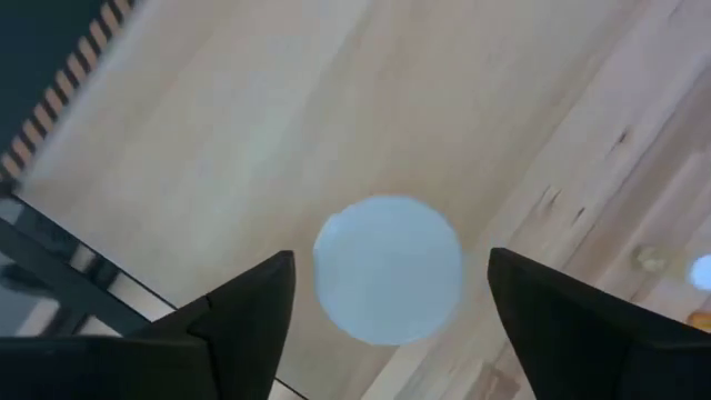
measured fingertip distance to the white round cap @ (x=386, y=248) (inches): 0.3
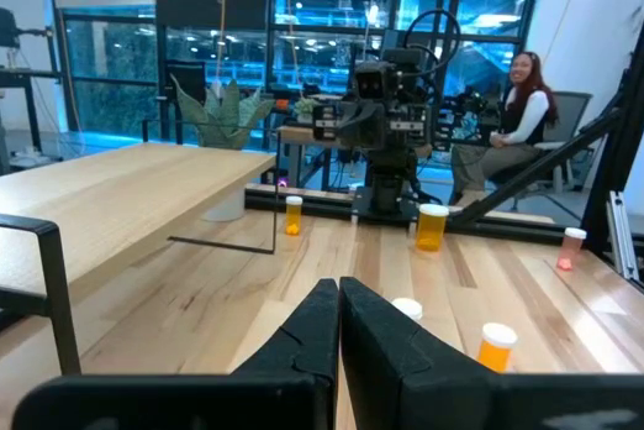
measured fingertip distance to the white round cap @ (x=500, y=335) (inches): 10.8
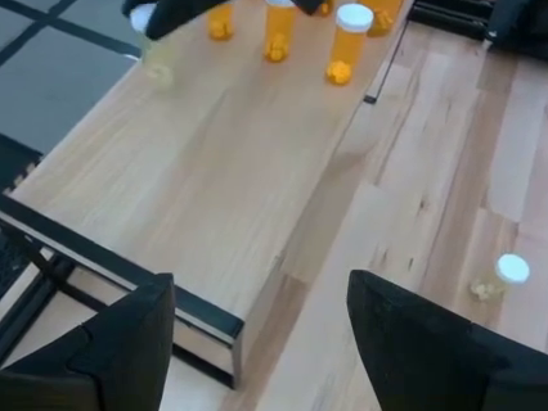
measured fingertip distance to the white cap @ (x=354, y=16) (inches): 11.0
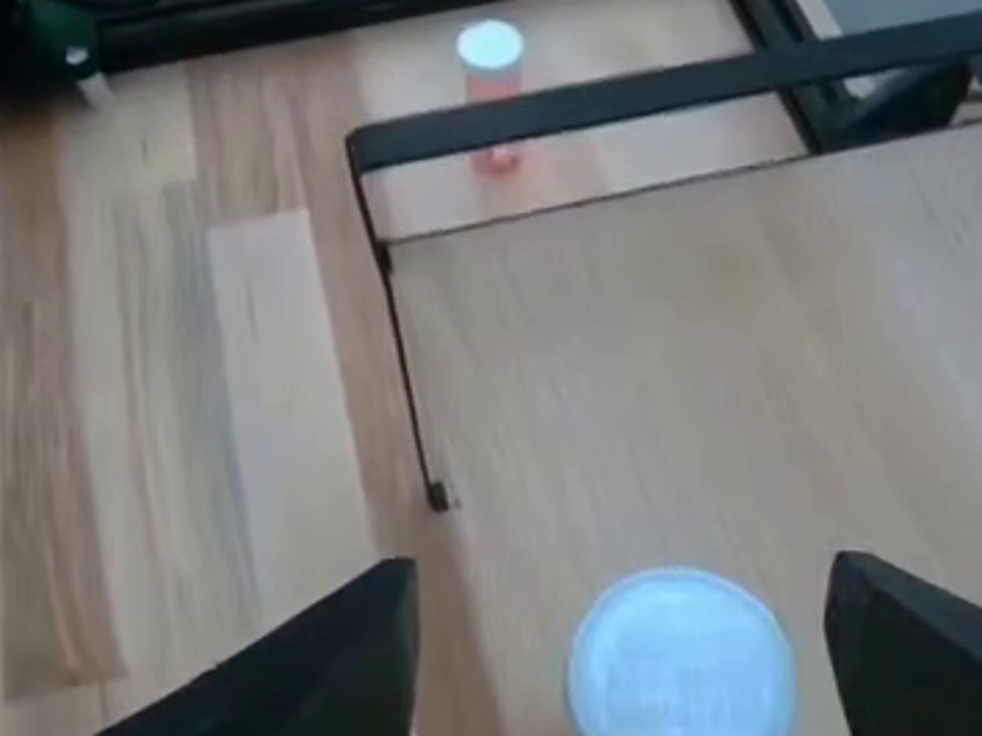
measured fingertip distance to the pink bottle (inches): 11.8
